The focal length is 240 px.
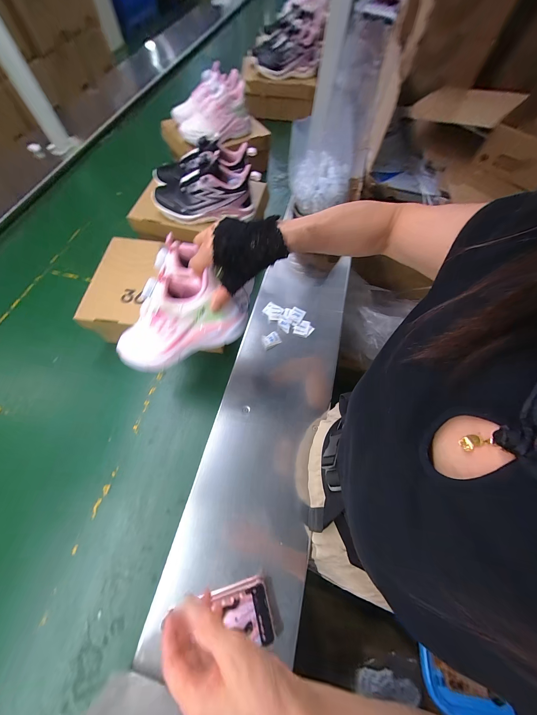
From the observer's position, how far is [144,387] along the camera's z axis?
550mm

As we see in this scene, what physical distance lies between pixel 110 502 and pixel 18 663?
0.228 m

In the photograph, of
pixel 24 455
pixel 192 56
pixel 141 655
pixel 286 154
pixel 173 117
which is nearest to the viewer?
pixel 141 655

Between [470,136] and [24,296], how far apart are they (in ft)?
5.100

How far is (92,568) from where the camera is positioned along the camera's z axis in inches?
16.39

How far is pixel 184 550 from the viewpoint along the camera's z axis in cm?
40.1

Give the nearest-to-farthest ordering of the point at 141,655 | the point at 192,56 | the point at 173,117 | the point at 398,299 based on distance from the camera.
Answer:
the point at 141,655 < the point at 173,117 < the point at 398,299 < the point at 192,56

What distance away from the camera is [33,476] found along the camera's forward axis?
479 mm

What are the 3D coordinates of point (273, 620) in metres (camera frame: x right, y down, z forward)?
(0.008, 0.424, 0.381)

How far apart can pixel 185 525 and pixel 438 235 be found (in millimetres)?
571

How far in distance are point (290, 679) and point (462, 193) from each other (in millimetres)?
1306

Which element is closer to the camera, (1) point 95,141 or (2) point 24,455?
(2) point 24,455

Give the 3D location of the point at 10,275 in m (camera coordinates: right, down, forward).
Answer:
(-0.751, -0.238, 0.688)

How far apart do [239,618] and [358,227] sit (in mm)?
608

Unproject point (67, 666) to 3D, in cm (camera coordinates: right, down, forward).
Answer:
(-31.4, 48.4, 36.9)

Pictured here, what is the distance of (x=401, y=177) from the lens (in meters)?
0.897

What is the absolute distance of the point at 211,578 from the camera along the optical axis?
0.395m

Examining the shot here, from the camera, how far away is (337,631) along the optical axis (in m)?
0.706

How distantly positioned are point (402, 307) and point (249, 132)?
0.878 meters

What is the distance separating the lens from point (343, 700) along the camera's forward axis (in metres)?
0.212

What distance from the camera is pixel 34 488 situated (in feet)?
1.541

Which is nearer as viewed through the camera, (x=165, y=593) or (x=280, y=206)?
(x=165, y=593)
